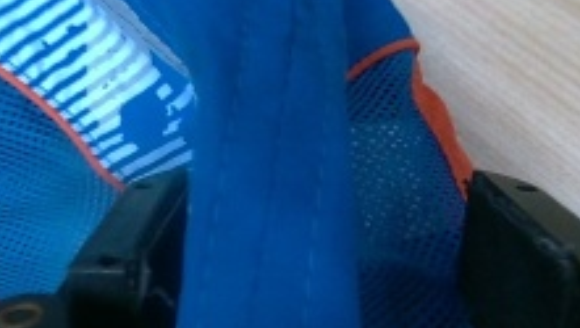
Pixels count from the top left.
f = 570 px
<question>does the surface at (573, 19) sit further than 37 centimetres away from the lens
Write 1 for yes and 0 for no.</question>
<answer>0</answer>
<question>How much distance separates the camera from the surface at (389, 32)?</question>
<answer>around 11 centimetres</answer>
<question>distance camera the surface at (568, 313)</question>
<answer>around 7 centimetres</answer>
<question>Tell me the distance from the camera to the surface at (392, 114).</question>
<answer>around 11 centimetres</answer>
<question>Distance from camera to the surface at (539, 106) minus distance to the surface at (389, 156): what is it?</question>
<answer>around 7 centimetres</answer>
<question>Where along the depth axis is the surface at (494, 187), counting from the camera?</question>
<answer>around 9 centimetres</answer>
